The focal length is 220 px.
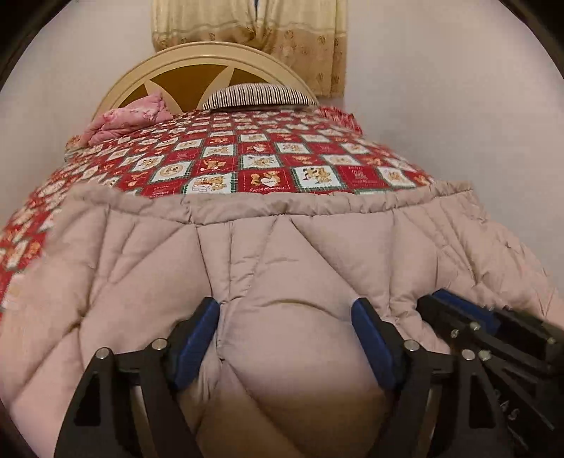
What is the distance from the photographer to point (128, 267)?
0.127 meters

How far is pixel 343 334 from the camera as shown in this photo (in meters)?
0.101

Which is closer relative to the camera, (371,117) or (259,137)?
(259,137)

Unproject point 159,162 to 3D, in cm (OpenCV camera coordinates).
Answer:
(-28.0, -17.6, 40.5)

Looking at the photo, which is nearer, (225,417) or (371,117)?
(225,417)

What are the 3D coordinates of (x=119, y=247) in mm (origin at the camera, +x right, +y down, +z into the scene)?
(-131, 5, 136)

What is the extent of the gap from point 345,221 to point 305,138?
0.441 meters

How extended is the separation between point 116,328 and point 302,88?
1.492 metres

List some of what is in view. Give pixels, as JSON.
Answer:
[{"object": "teddy-bear bedspread", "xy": [247, 159]}]

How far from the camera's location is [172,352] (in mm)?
68

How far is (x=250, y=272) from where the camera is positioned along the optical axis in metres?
0.140

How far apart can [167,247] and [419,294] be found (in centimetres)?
18.8

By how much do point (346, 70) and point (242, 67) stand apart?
28.99 inches

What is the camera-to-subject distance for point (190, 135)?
57.4 cm

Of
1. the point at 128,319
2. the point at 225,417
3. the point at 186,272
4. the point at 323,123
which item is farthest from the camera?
the point at 323,123

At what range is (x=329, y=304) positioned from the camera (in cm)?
11.8

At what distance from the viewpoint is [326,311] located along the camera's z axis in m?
0.114

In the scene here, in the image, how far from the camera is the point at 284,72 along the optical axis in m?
1.067
